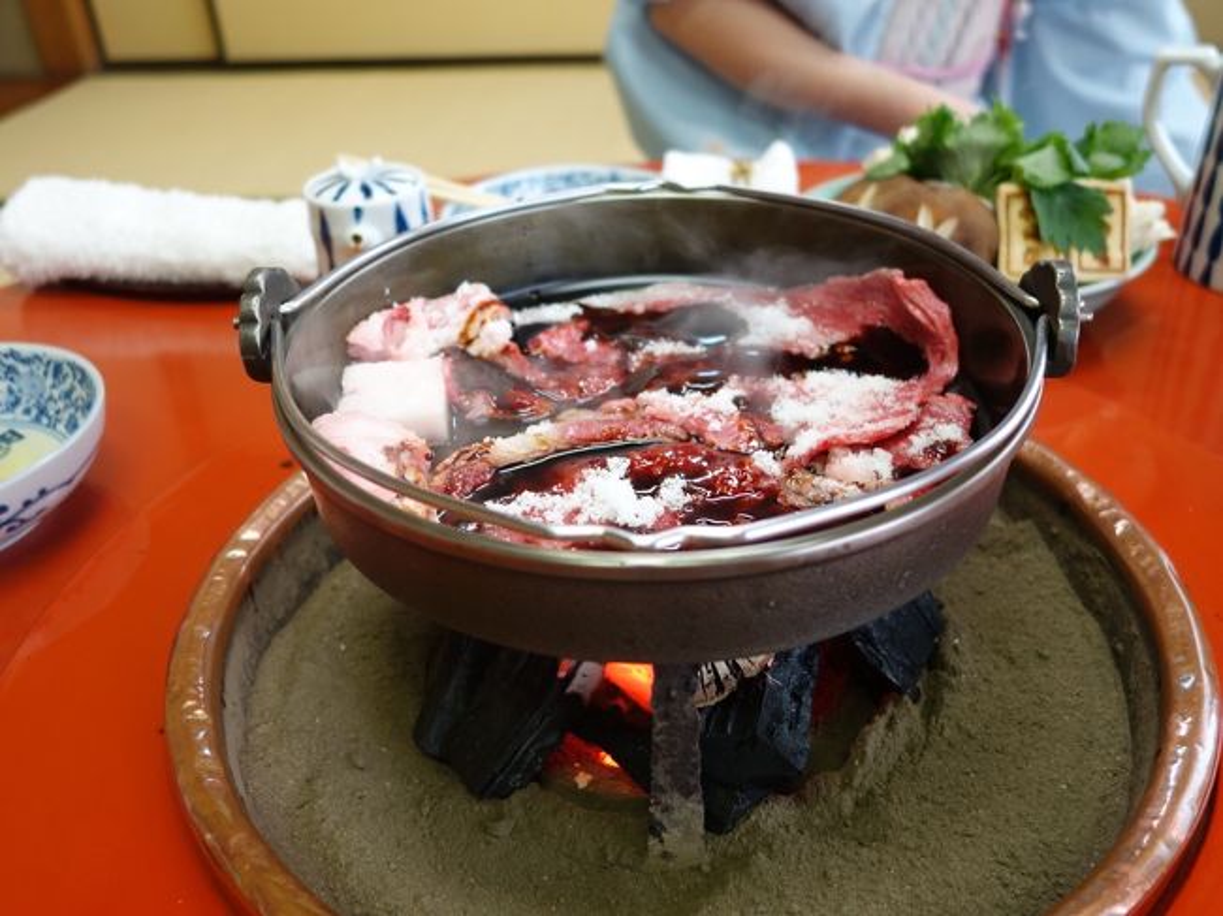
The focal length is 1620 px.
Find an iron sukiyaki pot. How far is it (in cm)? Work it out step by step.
Position in the image: (657, 412)
Edges: (279, 424), (1035, 407)
Size in the image = √((1035 - 279)² + (424 - 407)²) = 756 px
Physical size ≈ 28.6 cm
Depth = focal length · physical size / size in the image = 1620 · 28.6 / 756 = 61.3 cm
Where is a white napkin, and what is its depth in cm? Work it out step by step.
Position in the image: (734, 170)
Edges: (663, 168), (796, 170)
Size in the image = √((796 - 663)² + (170 - 168)²) = 133 px
Physical size ≈ 7.2 cm
Depth = focal length · physical size / size in the image = 1620 · 7.2 / 133 = 87.7 cm
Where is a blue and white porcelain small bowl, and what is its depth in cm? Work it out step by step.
Position in the image: (554, 181)
Edges: (443, 209), (655, 172)
Size in the image = √((655 - 443)² + (209 - 172)²) = 215 px
Physical size ≈ 12.4 cm
Depth = focal length · physical size / size in the image = 1620 · 12.4 / 215 = 93.4 cm
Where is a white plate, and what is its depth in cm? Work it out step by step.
Position in the image: (1086, 290)
Edges: (808, 189), (1139, 275)
Size in the image = √((1139 - 808)² + (275 - 189)²) = 342 px
Physical size ≈ 16.9 cm
Depth = focal length · physical size / size in the image = 1620 · 16.9 / 342 = 80.1 cm
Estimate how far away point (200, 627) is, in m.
0.63
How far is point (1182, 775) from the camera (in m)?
0.57
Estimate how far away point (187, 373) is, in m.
0.82
